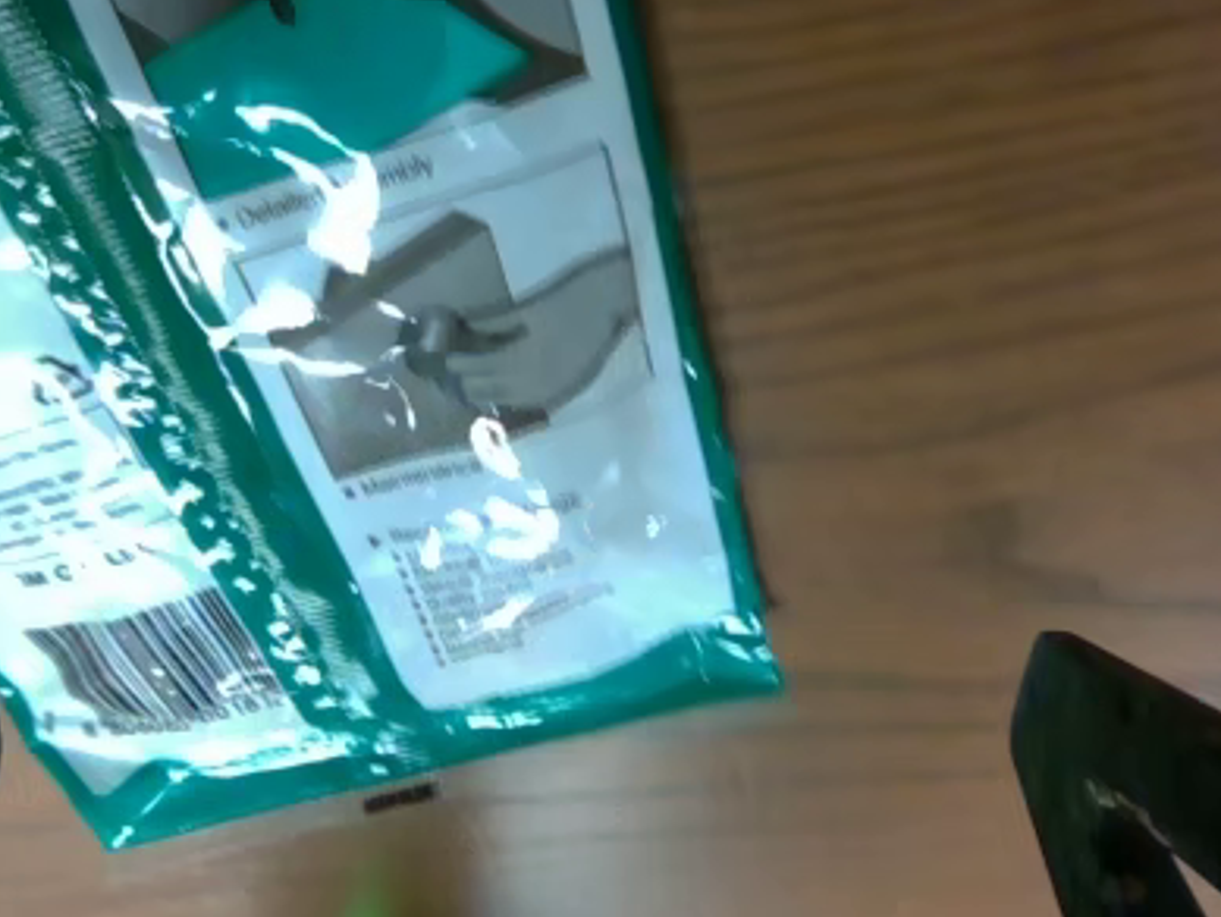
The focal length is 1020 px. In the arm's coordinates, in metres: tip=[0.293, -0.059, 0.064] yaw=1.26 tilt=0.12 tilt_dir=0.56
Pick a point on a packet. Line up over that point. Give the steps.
Packet: at (171, 237)
Spot straight below the gripper: (445, 364)
Error right in the picture: about -0.039 m
Error up in the picture: about 0.022 m
Picture right, in the arm's axes = (cos(yaw), sin(yaw)) = (cos(1.26), sin(1.26)) = (0.306, 0.952)
Picture up, in the arm's axes = (-sin(yaw), cos(yaw)) = (-0.952, 0.306)
Move = error right * picture right + error up * picture up = -0.039 * (0.306, 0.952) + 0.022 * (-0.952, 0.306) = (-0.033, -0.030) m
Target = tip + move = (0.293, -0.059) + (-0.033, -0.030) = (0.260, -0.089) m
Distance to move = sqrt((-0.033)^2 + (-0.030)^2) = 0.045 m
Already lined up (within 0.02 m)? 0.045 >= 0.02, so no
